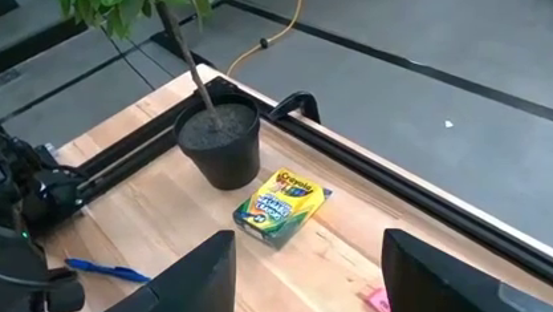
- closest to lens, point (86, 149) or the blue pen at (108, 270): the blue pen at (108, 270)
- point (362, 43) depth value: 8.4 feet
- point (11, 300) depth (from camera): 1.1 feet
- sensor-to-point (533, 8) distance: 8.1 feet
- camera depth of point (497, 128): 6.0 feet
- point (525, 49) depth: 7.2 feet
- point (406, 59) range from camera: 7.7 feet
